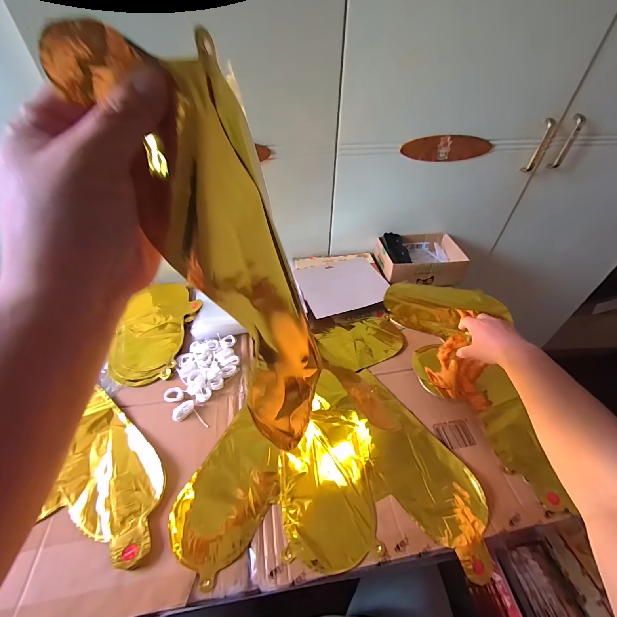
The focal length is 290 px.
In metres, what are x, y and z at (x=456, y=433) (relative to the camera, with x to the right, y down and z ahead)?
(0.233, 0.196, 0.464)

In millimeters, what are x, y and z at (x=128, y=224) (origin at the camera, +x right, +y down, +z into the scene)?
(-92, -43, 151)

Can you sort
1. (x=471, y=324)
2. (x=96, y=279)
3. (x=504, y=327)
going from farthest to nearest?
1. (x=471, y=324)
2. (x=504, y=327)
3. (x=96, y=279)

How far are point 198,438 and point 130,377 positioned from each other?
0.177 metres

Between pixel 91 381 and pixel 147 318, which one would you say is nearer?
pixel 91 381

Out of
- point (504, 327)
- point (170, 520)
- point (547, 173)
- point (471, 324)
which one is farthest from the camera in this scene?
point (547, 173)

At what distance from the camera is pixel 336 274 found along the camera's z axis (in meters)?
0.712

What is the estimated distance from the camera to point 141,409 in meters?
0.490

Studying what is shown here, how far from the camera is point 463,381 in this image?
0.603 m

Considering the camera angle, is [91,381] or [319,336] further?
[319,336]

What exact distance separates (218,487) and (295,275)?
44.1 centimetres

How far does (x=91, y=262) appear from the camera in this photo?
139 millimetres

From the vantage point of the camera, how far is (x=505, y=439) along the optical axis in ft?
1.538

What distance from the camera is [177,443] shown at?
1.439 ft

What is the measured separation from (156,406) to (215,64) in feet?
1.598

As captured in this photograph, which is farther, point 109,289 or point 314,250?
point 314,250

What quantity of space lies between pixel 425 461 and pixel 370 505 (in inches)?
4.10

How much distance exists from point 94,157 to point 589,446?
1.513 ft

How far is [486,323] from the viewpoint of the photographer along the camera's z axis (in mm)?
483

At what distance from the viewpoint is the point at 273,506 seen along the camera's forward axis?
39.5 cm

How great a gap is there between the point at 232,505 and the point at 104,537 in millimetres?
152

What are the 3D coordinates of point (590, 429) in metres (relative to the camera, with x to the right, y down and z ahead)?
(0.292, 0.126, 0.304)

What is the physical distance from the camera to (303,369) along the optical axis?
0.269 m
